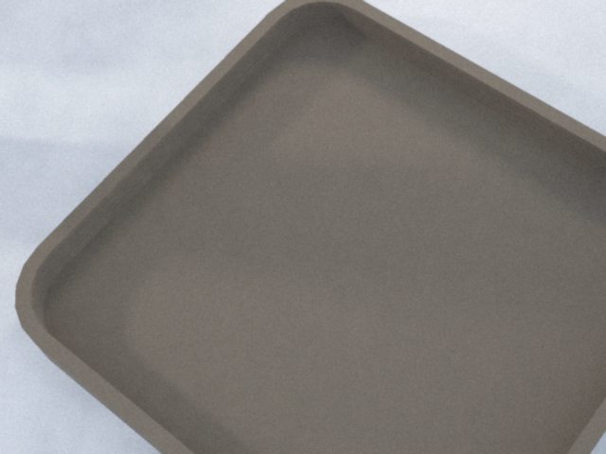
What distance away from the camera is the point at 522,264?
1.457ft

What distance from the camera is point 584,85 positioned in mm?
489

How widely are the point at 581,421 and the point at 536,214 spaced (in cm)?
9.8

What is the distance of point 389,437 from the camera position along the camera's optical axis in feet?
1.355

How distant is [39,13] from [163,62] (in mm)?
80

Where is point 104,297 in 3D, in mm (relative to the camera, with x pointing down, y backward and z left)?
(32, -454, 91)

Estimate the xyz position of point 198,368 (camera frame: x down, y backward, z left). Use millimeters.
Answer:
(62, -434, 46)

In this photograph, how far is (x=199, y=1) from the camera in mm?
535

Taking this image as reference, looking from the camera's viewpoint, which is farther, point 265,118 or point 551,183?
point 265,118

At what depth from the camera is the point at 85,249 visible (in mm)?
466

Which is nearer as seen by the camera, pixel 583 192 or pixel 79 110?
pixel 583 192

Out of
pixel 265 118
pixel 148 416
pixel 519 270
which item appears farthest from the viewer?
pixel 265 118

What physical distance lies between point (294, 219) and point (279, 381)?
7.9 centimetres

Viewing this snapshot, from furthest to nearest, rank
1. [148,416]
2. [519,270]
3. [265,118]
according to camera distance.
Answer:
1. [265,118]
2. [519,270]
3. [148,416]

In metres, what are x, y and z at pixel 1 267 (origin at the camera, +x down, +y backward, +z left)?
(0.019, -0.469, 0.143)

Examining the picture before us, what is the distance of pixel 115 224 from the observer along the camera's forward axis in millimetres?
471

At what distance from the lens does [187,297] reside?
45.0 cm

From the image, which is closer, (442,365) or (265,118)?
(442,365)

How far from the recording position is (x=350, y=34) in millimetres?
512

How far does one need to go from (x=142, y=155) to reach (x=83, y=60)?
0.288 ft

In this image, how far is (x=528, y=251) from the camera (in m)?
0.447

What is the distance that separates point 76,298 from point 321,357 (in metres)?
0.117

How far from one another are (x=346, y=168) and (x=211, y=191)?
6.5 centimetres
